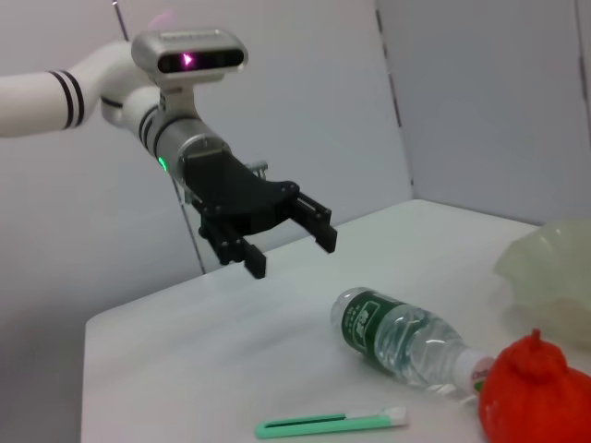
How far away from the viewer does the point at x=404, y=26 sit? about 89.1 centimetres
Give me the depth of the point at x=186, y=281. about 93.0 centimetres
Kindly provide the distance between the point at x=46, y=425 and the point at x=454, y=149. about 79.1 centimetres
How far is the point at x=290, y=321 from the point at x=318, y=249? about 25.1 centimetres
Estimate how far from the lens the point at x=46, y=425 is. about 91.5 centimetres
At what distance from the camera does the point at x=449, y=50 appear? about 81.1 centimetres
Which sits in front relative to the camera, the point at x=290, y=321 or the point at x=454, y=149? the point at x=290, y=321
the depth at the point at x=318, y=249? about 91.1 centimetres
